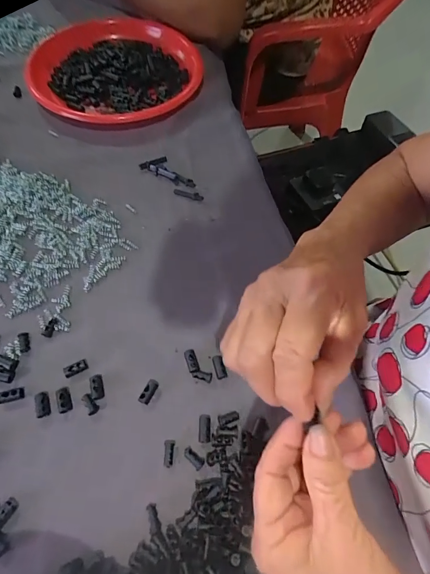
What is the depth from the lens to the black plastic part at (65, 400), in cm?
29.0
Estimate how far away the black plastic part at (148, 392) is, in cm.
29.7
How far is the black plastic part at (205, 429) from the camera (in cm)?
28.4
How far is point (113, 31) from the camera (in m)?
0.466
